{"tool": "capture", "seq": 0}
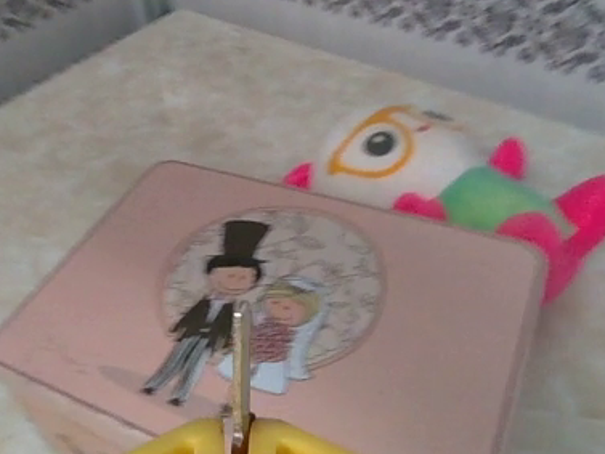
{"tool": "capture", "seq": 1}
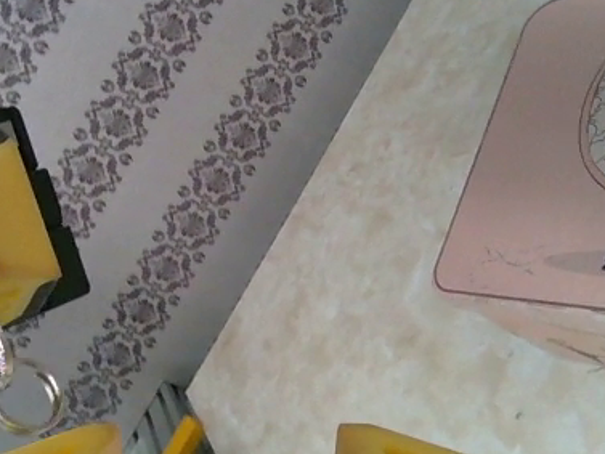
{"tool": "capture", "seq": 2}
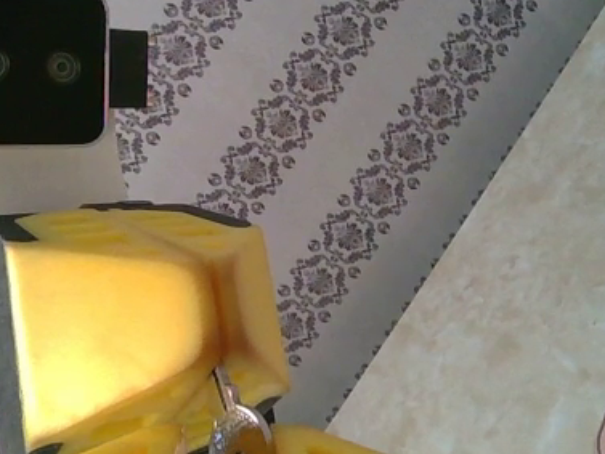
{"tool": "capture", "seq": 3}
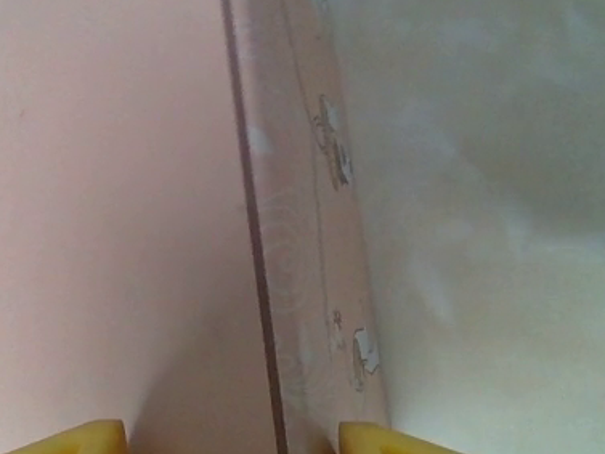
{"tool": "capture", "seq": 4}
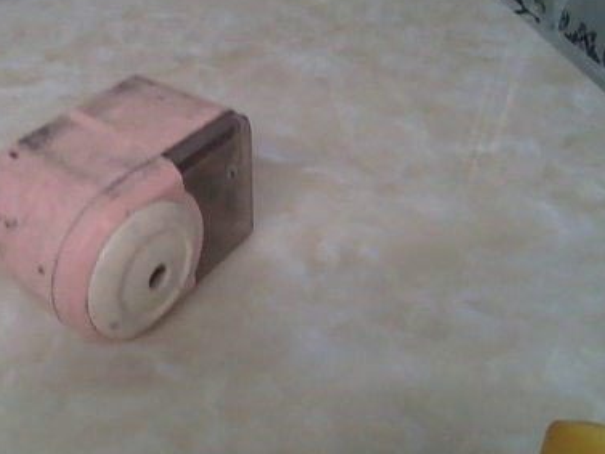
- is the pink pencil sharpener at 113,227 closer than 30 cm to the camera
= yep
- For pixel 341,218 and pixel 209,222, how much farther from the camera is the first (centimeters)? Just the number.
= 4.6
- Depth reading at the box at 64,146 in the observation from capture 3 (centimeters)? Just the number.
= 9.9
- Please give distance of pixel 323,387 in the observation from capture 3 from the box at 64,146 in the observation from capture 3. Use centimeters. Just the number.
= 5.7
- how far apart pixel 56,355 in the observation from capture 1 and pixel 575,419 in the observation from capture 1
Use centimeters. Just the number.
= 55.5
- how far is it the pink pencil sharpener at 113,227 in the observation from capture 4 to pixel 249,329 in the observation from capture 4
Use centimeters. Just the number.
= 6.5
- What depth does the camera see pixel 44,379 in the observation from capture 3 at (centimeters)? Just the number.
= 10.0
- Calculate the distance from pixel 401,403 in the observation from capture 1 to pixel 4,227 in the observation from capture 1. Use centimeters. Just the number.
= 35.8
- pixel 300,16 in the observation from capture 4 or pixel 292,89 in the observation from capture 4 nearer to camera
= pixel 292,89 in the observation from capture 4
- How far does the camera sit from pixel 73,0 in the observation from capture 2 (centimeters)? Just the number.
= 15.8
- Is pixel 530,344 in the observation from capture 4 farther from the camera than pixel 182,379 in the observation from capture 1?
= nope
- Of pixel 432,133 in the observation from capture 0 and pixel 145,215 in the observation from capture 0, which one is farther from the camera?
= pixel 432,133 in the observation from capture 0
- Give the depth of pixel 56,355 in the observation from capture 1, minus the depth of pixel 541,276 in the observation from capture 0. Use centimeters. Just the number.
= 36.8
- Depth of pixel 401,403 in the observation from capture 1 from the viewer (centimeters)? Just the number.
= 43.4
